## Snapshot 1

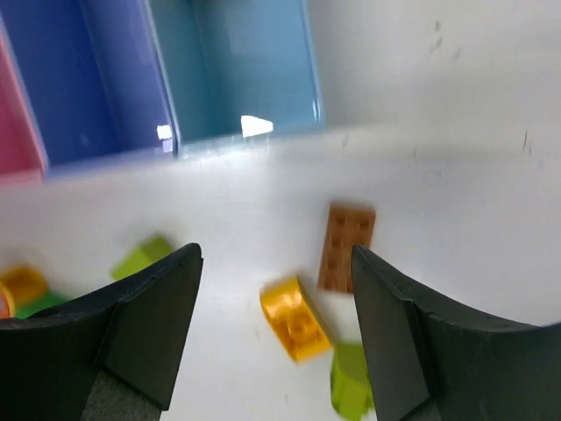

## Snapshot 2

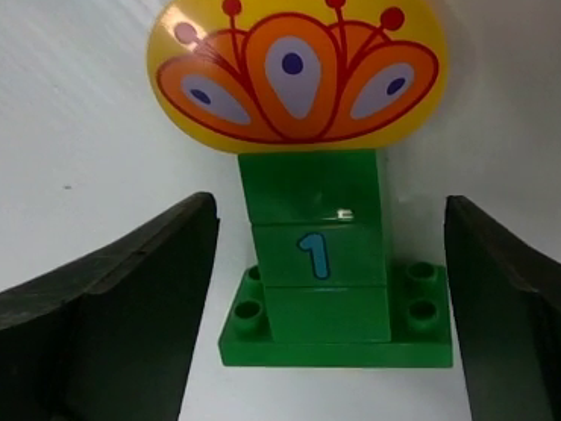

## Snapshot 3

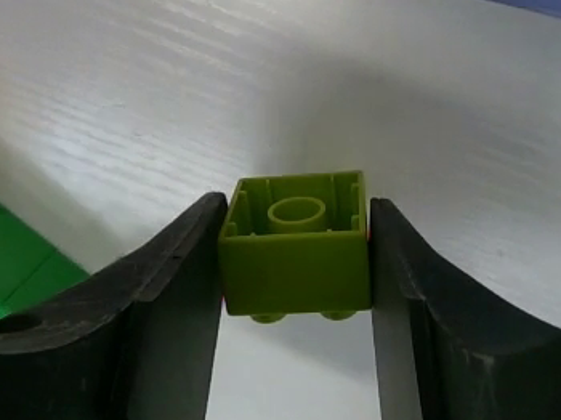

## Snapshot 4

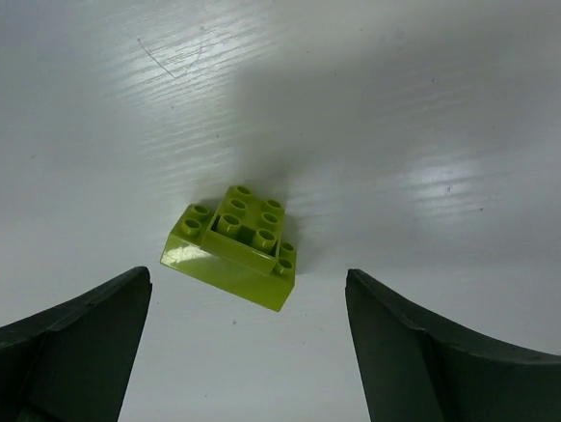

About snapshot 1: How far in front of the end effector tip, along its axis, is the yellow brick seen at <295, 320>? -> 1.4 centimeters or so.
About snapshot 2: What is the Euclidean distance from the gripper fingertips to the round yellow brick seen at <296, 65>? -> Distance is 4.4 centimeters.
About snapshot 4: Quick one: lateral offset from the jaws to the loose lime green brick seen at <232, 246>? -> Something like 0.6 centimeters to the left.
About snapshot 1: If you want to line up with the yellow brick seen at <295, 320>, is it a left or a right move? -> right
